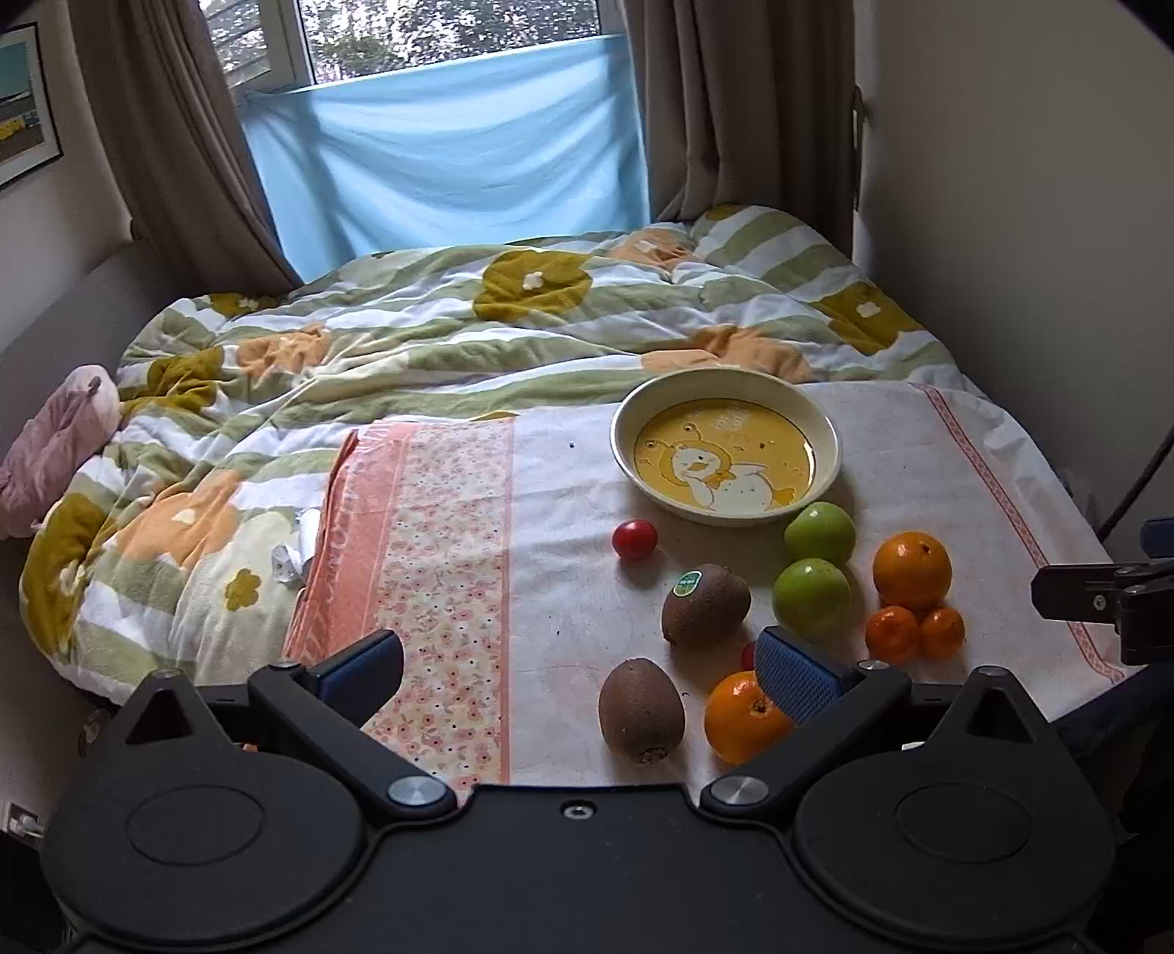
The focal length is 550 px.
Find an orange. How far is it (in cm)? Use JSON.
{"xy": [910, 564], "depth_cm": 32.8}
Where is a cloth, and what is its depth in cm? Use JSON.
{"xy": [499, 147], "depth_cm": 134.2}
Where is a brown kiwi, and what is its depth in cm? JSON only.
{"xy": [642, 713], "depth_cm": 29.4}
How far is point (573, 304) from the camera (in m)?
1.012
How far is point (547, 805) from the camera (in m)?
0.060
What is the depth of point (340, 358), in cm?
103.4
